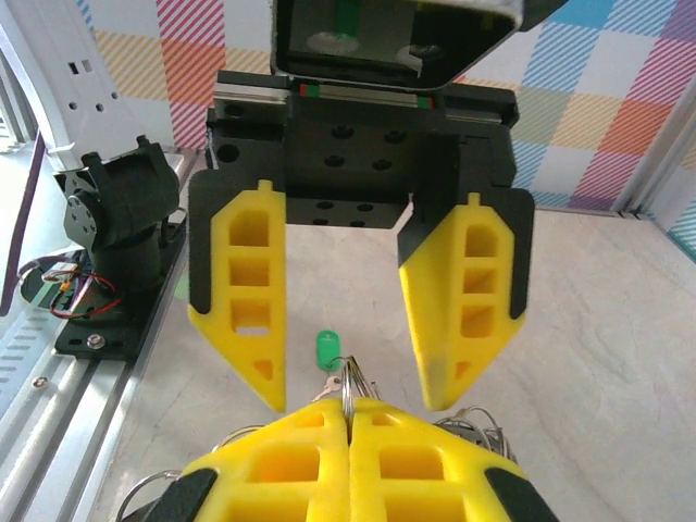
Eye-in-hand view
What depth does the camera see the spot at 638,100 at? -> 0.669 m
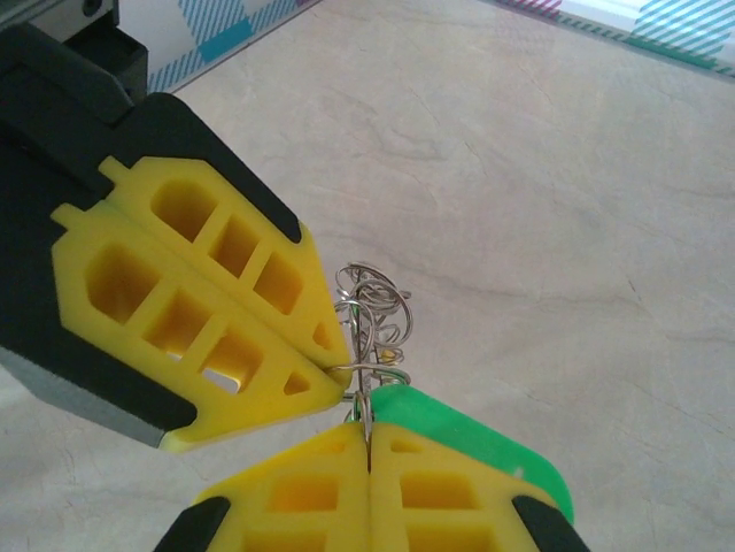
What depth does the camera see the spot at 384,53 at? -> 0.522 m
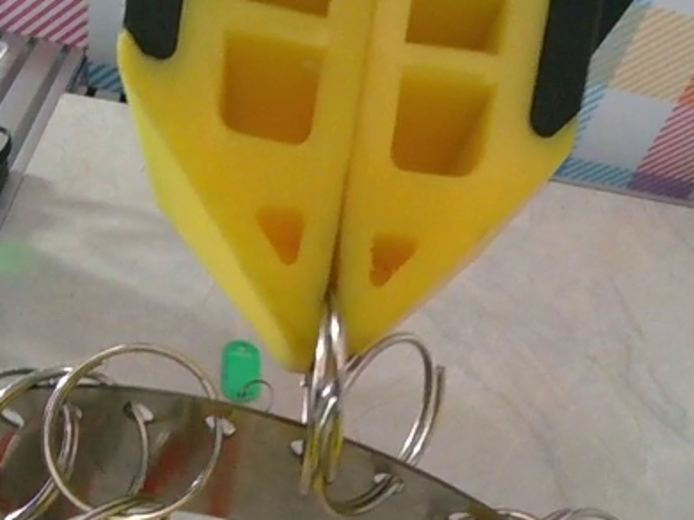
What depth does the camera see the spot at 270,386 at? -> 0.411 m
